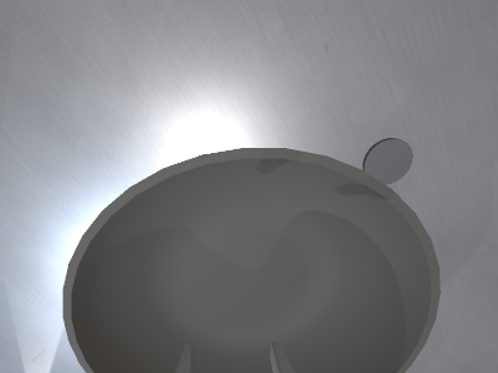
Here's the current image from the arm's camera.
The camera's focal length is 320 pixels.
> how far left-right is pixel (442, 40) relative to the hand
Measure in inches. A rough figure will do. Number only. Positive means right.
3
> distance from fingertips to the coin (inches)? A rough figure will do. Number only.
4
> on the wrist cam picture how far up or down is pixel (442, 40) from where the fingers aim
Measure in inches. A rough figure will do. Number only. Use signs: + is up.
4
> Is the gripper more to the left than the bowl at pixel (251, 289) is?
Yes
